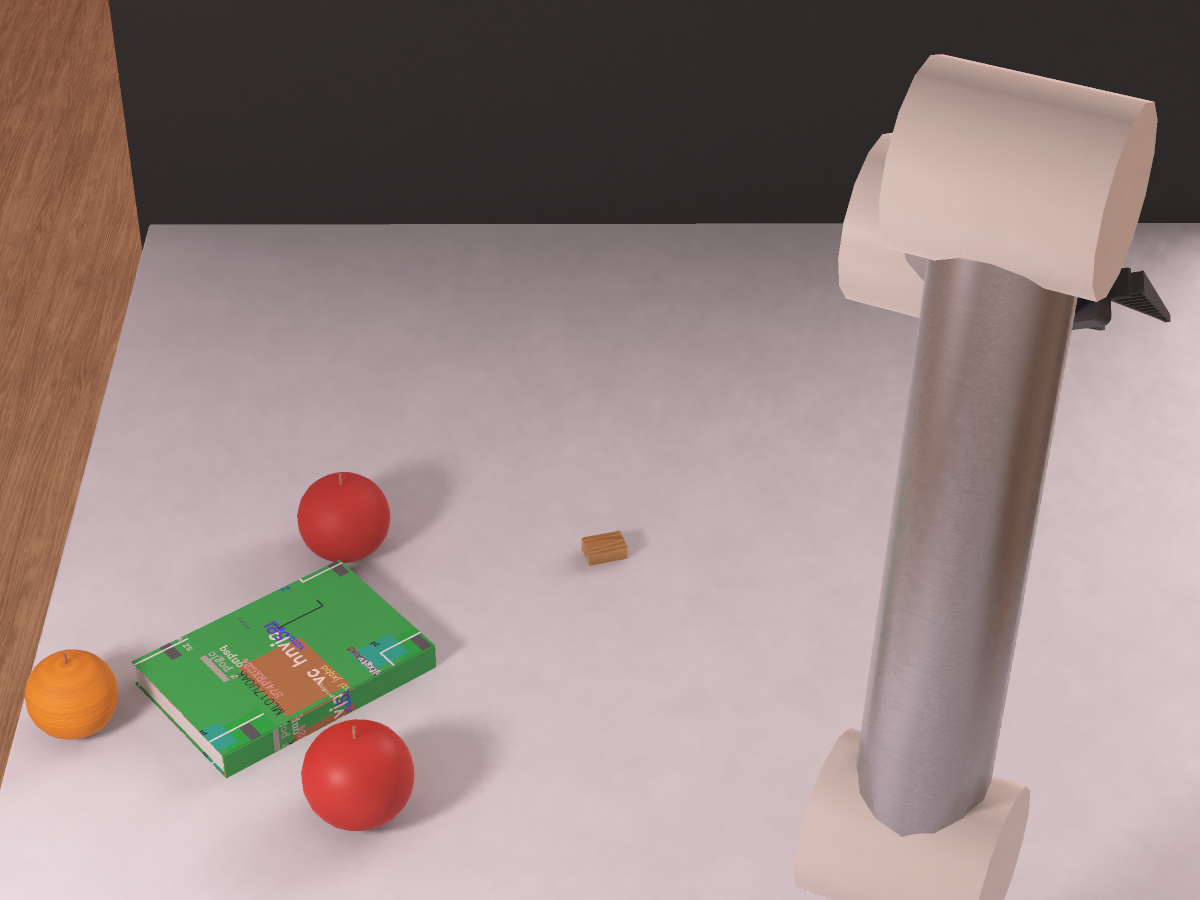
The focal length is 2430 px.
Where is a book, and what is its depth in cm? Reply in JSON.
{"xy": [283, 667], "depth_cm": 189.5}
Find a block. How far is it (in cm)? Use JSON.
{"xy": [604, 548], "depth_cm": 202.4}
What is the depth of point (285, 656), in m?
1.91
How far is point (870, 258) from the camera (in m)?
1.50
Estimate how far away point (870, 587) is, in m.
2.01
